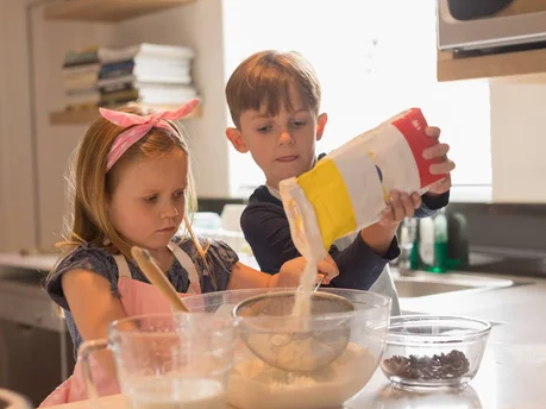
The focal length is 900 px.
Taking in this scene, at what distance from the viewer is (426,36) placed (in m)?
2.75

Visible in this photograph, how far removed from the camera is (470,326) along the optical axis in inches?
48.1

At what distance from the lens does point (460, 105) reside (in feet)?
8.80

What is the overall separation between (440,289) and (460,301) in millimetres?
398

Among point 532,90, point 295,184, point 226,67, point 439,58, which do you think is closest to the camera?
point 295,184

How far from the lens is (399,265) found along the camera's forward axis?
8.58ft

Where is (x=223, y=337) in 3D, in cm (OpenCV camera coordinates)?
(-5, 13, 86)

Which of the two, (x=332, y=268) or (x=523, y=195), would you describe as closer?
(x=332, y=268)

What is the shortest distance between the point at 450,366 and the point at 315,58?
2.08 metres

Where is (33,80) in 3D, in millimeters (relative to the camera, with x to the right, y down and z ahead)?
(-1116, -580, 4206)

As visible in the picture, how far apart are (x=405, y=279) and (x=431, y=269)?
0.12 meters

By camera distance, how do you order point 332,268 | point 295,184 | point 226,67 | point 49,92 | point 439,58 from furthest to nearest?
point 49,92
point 226,67
point 439,58
point 332,268
point 295,184

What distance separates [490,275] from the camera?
7.86 ft

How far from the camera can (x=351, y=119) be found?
300cm

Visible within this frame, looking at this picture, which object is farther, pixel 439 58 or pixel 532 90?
pixel 532 90

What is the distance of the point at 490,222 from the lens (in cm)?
241

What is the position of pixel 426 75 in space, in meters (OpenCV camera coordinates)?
(0.47, -0.39, 2.77)

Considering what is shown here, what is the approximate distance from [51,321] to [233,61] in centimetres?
107

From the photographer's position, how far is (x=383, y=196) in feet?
3.67

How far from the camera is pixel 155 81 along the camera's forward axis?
308 cm

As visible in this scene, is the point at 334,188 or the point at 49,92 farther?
the point at 49,92

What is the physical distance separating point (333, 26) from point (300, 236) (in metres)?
2.05

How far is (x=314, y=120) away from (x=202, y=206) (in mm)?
1664
